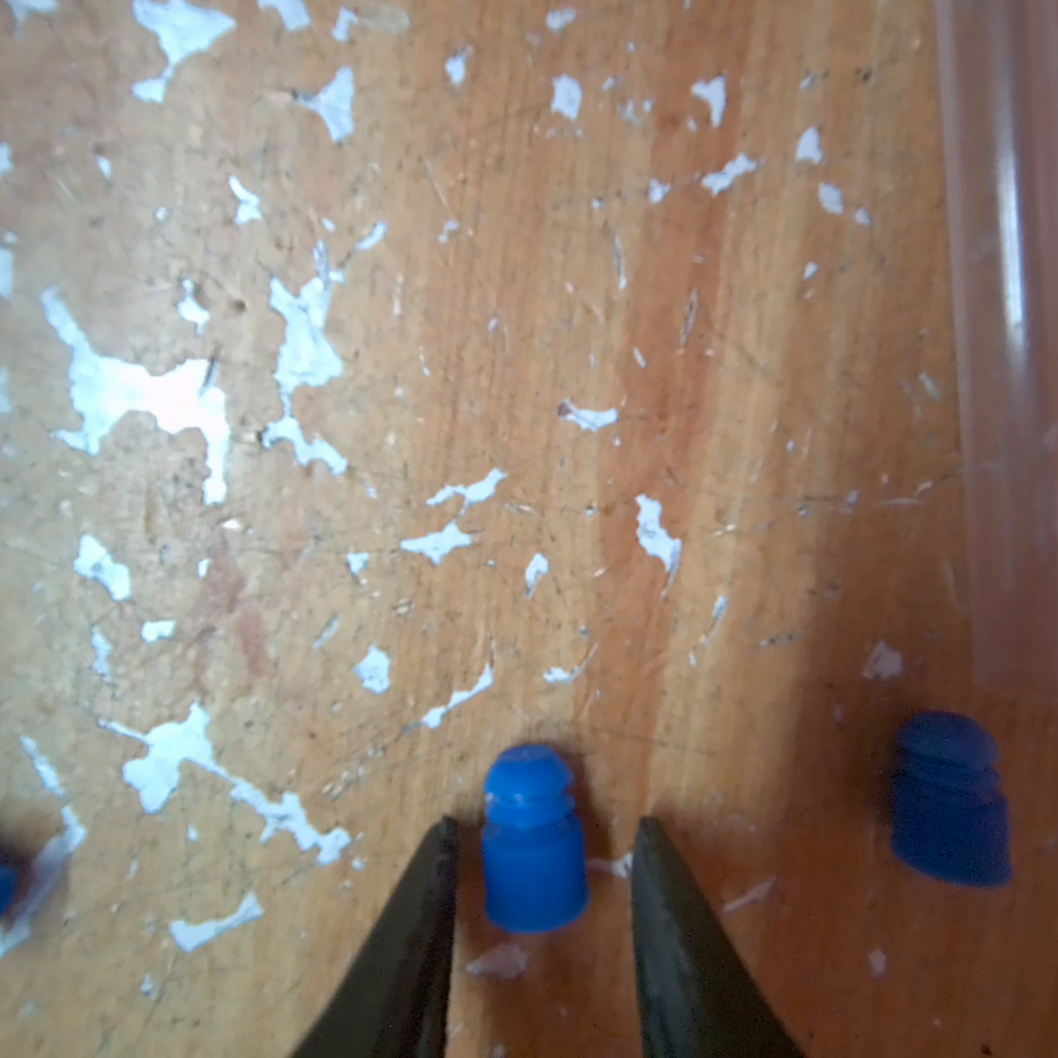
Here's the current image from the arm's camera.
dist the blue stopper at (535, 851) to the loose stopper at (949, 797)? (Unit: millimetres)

64 mm

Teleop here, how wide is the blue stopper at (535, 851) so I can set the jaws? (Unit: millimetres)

16 mm

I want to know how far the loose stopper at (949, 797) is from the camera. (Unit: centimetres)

9 cm

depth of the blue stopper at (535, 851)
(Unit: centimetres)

9 cm

